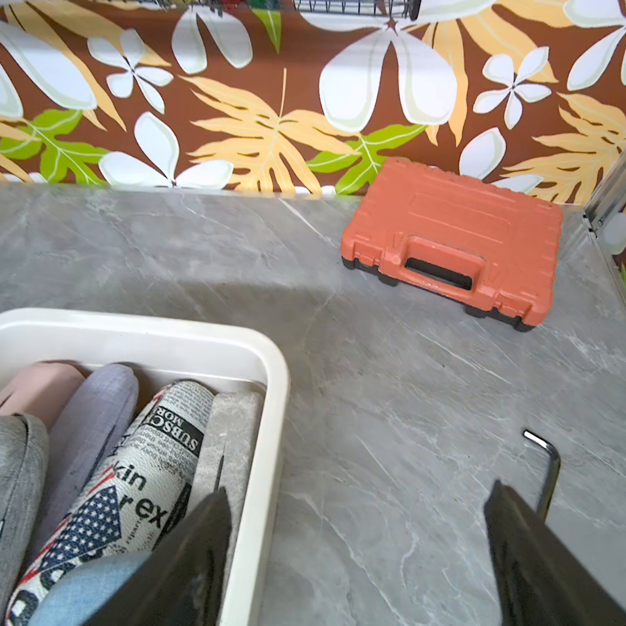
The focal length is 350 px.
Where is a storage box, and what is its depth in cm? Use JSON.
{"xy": [227, 357], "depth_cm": 26.9}
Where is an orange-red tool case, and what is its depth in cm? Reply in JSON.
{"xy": [446, 233], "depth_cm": 46.1}
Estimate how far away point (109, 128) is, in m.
0.533
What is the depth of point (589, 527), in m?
0.341
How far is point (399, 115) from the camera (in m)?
0.500
